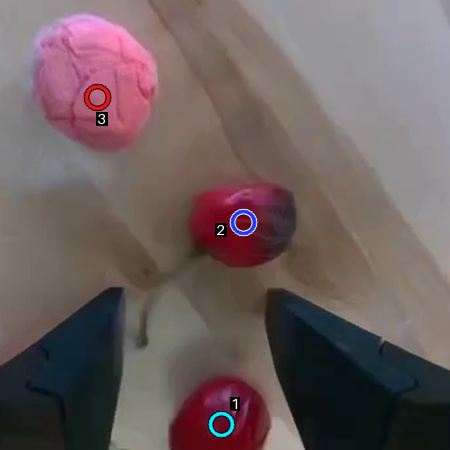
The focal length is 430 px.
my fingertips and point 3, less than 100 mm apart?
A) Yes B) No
A)
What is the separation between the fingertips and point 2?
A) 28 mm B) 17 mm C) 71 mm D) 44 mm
A)
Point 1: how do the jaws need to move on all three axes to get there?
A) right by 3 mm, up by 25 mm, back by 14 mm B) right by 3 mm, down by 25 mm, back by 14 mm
B)
